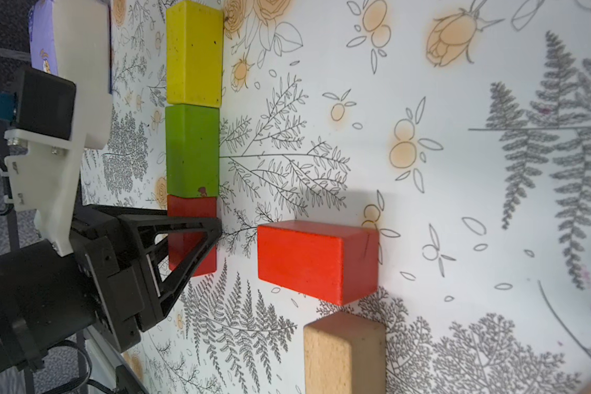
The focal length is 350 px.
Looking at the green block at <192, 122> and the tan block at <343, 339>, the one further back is the green block.
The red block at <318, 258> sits 16.3 centimeters from the camera.
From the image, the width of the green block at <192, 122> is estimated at 3.8 centimeters.
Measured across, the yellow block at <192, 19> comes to 3.8 centimeters.
